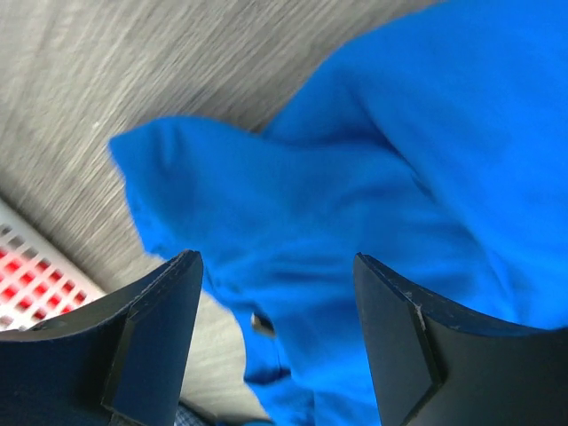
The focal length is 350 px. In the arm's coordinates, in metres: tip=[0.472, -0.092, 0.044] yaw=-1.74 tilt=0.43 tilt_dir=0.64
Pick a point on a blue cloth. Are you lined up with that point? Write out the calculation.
Blue cloth: at (417, 155)
Going straight down, the gripper lands at: (284, 243)
Gap right in the picture ~ 0.049 m
Gap up in the picture ~ 0.048 m
Picture right, in the arm's axes = (cos(yaw), sin(yaw)) = (cos(-1.74), sin(-1.74)) = (-0.168, -0.986)
Picture up, in the arm's axes = (-sin(yaw), cos(yaw)) = (0.986, -0.168)
Move = gap right * picture right + gap up * picture up = 0.049 * (-0.168, -0.986) + 0.048 * (0.986, -0.168) = (0.039, -0.056) m
New position = tip + move = (0.472, -0.092) + (0.039, -0.056) = (0.511, -0.148) m
Length of the move = sqrt(0.039**2 + (-0.056)**2) = 0.068 m
Lined up (within 0.02 m)? 0.068 >= 0.02, so no
